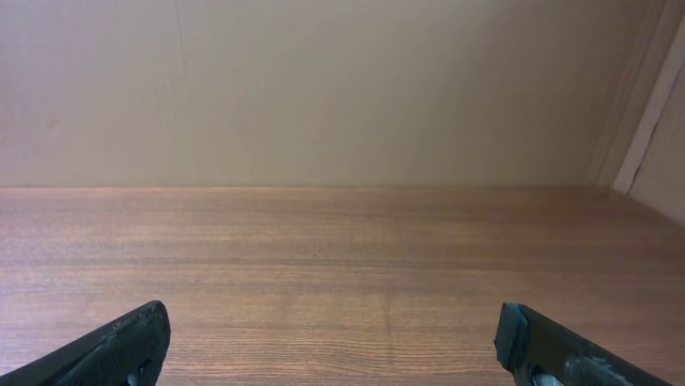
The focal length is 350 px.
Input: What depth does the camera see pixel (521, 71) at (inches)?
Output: About 21.9 inches.
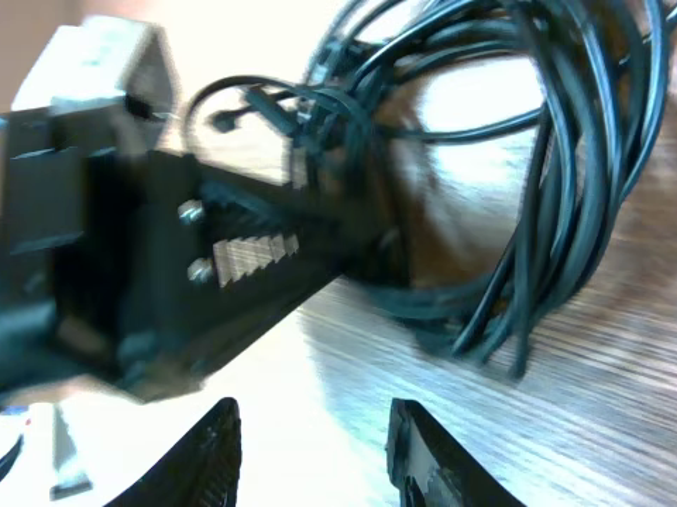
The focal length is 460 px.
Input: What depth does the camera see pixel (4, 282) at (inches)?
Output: About 3.7 inches.
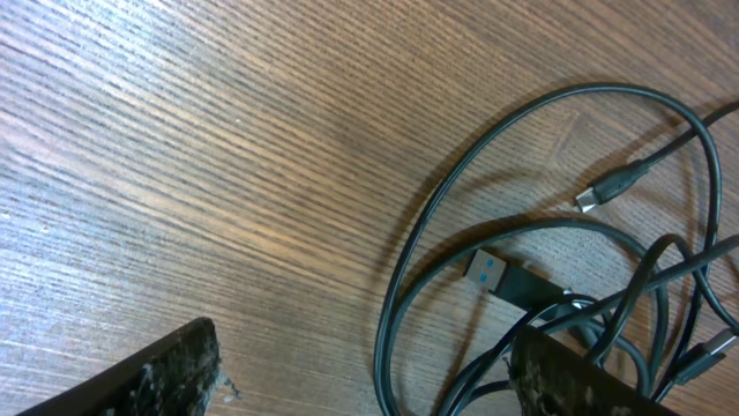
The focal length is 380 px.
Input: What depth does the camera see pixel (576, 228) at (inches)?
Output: About 6.0 inches.
